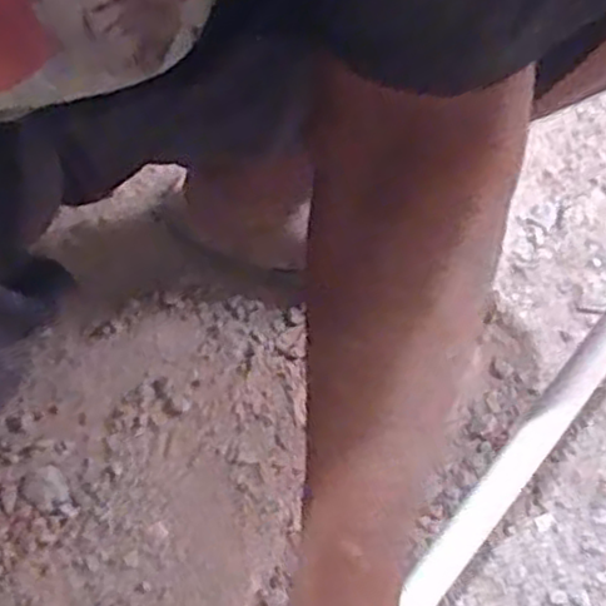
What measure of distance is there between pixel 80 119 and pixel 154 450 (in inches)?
9.95

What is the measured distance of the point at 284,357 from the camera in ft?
2.08

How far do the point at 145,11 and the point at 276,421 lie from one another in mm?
383

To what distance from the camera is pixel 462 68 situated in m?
0.28

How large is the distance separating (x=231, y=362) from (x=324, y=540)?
0.922 feet

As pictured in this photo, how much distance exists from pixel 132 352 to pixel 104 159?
0.20 metres

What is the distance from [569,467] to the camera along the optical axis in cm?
62.0

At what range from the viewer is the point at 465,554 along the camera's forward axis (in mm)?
471

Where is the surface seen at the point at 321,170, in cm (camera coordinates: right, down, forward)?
(0.7, -5.1, 34.8)

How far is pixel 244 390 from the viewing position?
24.46 inches

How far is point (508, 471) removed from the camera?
1.577 feet

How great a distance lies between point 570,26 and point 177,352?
0.42 meters

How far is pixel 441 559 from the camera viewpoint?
46.6 cm

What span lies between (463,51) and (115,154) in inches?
9.93

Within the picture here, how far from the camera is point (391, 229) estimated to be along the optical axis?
0.33 meters

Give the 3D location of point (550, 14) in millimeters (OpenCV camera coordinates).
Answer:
(72, -83, 267)

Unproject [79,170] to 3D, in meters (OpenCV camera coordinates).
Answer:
(-0.123, -0.071, 0.474)

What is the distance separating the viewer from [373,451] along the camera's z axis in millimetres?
342
